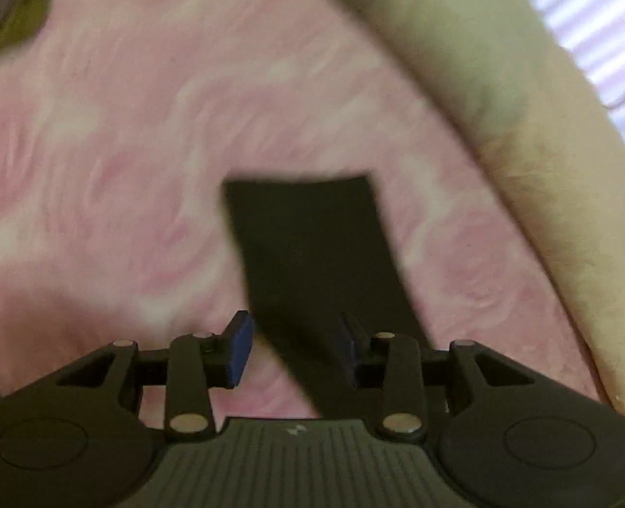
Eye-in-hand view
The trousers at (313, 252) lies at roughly 27 centimeters from the camera.
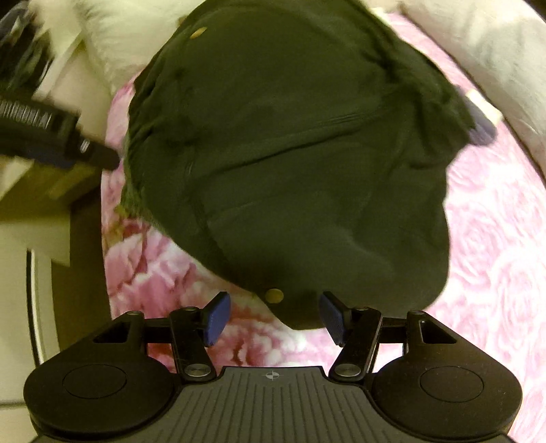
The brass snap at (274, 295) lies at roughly 22 centimeters from the camera.
